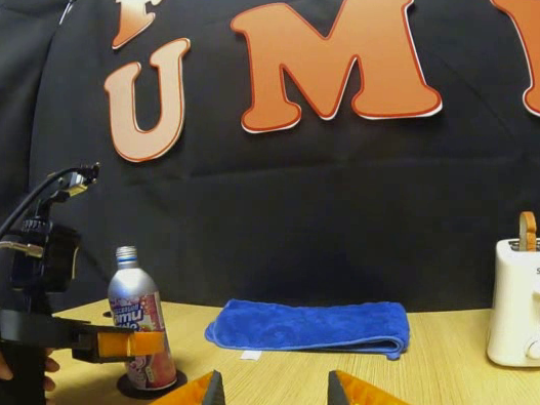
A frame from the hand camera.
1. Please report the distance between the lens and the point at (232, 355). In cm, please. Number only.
44.4
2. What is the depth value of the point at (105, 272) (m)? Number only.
0.789
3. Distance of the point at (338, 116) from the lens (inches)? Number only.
21.5
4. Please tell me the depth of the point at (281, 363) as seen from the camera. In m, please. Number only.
0.410
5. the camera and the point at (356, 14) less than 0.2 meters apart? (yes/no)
No
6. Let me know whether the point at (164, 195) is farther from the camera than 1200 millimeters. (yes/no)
No
